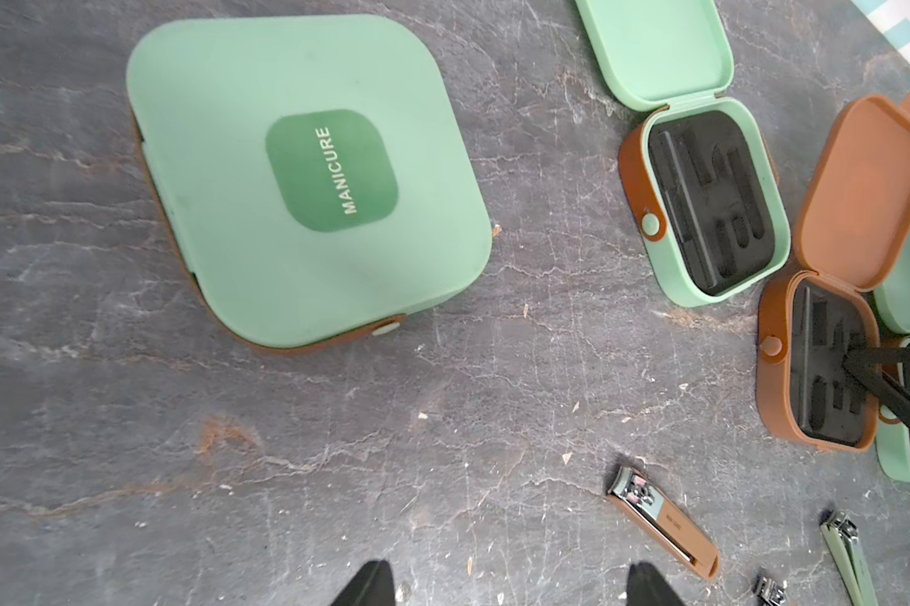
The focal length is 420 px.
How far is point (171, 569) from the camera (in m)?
0.145
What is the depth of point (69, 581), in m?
0.134
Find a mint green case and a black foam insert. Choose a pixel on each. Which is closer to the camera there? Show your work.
Mint green case: at (304, 149), depth ≈ 15.0 cm
Black foam insert: at (700, 155), depth ≈ 25.9 cm
Compare the depths: 15.0 < 25.9
Closer to the camera: mint green case
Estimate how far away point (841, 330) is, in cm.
30.0
